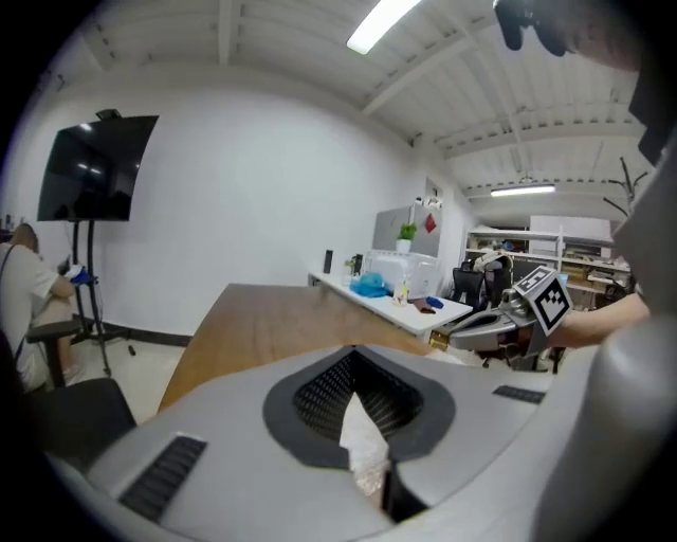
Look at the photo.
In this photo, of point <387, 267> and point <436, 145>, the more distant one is point <436, 145>.
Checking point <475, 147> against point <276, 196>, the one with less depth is point <276, 196>.
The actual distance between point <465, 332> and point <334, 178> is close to 154.8cm.
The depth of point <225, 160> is 91.0cm.
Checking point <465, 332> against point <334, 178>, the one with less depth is point <465, 332>.
